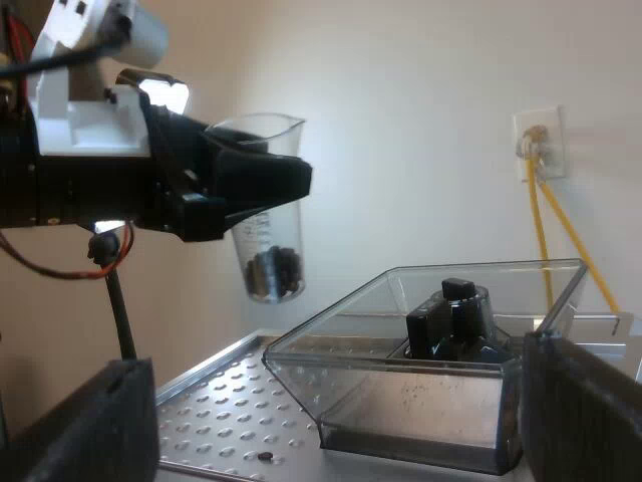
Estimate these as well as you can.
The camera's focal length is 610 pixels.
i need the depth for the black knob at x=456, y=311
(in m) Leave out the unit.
0.346
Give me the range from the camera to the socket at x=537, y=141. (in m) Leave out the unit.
1.007
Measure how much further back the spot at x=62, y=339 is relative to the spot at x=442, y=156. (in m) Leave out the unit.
0.922
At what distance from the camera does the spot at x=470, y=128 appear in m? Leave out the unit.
1.075
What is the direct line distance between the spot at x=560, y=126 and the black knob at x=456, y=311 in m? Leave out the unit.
0.750
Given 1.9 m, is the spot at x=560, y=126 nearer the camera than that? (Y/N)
Y
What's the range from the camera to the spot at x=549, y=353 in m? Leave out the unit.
0.099
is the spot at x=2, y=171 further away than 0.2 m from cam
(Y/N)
Y
